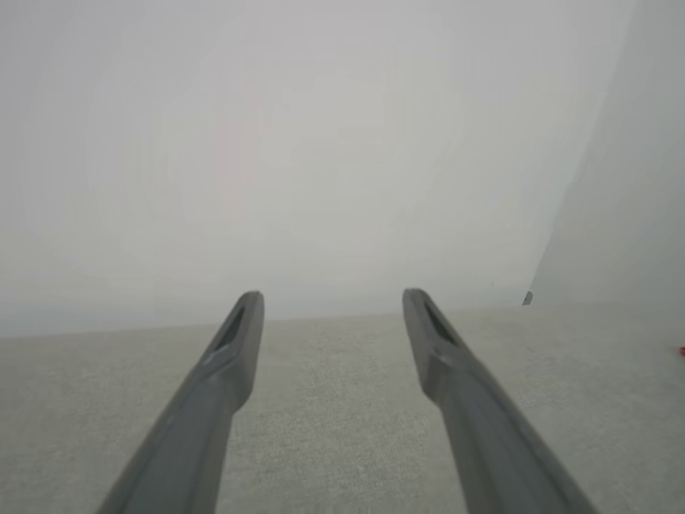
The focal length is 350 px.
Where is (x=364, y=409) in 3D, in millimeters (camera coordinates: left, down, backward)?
(-16, 116, -271)

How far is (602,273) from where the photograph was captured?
2.725 feet

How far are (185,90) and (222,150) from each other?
0.075 m

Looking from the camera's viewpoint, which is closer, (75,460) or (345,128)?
(75,460)

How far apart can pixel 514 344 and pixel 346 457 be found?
239mm

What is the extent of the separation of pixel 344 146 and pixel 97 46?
0.290 metres

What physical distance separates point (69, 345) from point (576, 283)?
932 millimetres

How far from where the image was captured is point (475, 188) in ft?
1.892

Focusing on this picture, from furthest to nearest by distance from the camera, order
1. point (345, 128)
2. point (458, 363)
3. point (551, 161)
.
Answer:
point (551, 161) > point (345, 128) > point (458, 363)

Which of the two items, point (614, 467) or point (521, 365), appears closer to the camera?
point (614, 467)

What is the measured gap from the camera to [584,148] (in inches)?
24.69

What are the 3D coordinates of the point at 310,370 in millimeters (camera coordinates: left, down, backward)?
(29, 98, -306)

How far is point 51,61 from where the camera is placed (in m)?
0.318

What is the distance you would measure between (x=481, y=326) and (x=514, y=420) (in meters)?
0.376

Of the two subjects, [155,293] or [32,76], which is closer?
[32,76]

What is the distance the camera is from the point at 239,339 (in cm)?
8.2

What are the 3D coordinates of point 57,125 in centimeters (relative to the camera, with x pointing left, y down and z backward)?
(30.0, -13.8, -34.6)

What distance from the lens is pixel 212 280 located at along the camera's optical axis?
482 millimetres

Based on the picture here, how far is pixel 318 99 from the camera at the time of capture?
1.396 feet

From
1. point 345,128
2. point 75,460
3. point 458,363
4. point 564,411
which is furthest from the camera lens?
point 345,128

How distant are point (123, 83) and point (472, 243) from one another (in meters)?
0.559

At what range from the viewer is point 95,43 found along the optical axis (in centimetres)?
32.4

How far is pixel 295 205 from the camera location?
1.575 feet
